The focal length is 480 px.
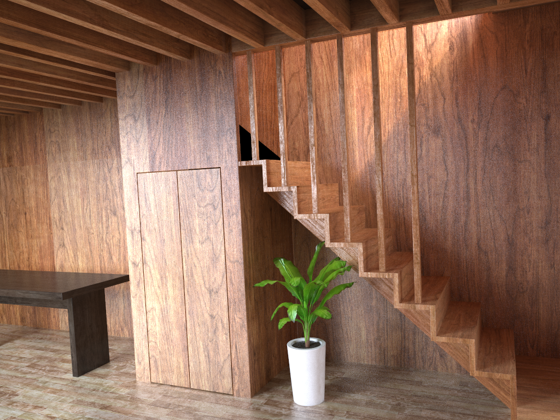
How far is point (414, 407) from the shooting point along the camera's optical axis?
302cm

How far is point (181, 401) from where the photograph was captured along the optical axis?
327cm

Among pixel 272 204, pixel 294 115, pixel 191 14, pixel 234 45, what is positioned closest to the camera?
pixel 191 14

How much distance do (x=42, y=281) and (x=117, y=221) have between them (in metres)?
0.91

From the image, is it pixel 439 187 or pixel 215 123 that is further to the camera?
pixel 439 187

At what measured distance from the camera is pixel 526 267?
328 cm

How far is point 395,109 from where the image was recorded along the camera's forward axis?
11.7 feet

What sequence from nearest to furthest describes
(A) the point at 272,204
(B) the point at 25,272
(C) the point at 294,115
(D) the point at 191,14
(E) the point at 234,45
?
1. (D) the point at 191,14
2. (E) the point at 234,45
3. (A) the point at 272,204
4. (C) the point at 294,115
5. (B) the point at 25,272

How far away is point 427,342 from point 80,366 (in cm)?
269

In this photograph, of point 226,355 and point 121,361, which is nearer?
point 226,355

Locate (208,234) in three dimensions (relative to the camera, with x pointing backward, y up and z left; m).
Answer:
(-3.31, -0.15, 0.55)

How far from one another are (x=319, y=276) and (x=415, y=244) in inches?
30.7

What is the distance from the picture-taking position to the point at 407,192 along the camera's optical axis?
356 centimetres

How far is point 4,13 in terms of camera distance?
2347 millimetres

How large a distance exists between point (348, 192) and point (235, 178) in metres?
0.76

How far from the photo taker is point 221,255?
328 centimetres

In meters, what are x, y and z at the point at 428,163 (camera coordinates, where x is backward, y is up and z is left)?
(-3.49, 0.36, -1.01)

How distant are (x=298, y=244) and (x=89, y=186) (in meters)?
2.29

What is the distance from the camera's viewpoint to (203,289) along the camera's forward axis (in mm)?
3359

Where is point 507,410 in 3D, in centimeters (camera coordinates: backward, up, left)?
(-292, -119, -133)

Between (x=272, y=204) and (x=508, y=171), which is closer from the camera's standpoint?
(x=508, y=171)

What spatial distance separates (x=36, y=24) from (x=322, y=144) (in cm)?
208

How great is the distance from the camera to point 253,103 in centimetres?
313
